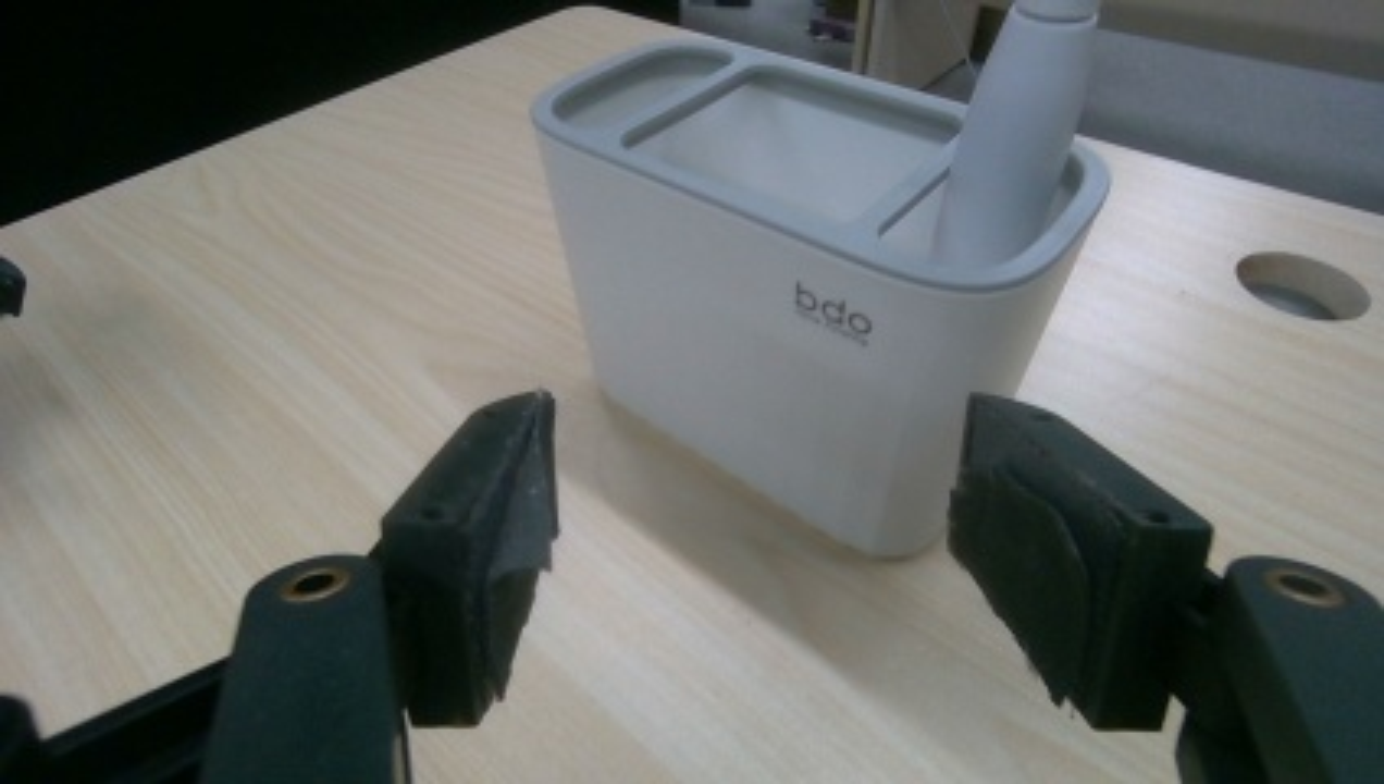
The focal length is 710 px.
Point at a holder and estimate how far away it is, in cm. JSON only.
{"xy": [768, 328], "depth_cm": 18.1}
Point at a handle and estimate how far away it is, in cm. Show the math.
Location: (1013, 132)
Edges: (968, 116), (1068, 147)
Apparent size = √((1068 − 968)² + (147 − 116)²) = 105 px
True size ≈ 2.2 cm
Depth = focal length × true size ÷ apparent size = 710 × 2.2 ÷ 105 = 14.9 cm
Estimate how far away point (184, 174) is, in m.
0.420
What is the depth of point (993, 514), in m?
0.091
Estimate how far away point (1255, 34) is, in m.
1.220
